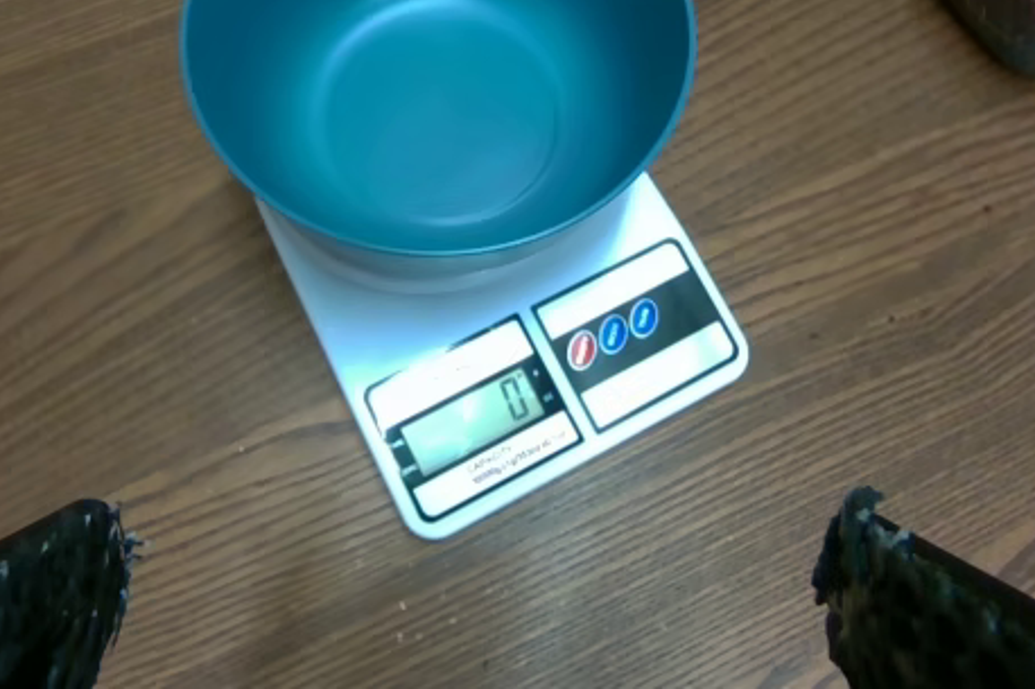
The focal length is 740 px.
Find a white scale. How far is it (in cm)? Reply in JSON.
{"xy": [509, 371], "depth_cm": 28.7}
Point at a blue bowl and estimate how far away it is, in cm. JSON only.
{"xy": [439, 25], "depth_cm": 31.1}
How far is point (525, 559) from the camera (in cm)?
28.2
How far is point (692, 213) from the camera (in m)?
0.33
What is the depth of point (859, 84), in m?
0.36
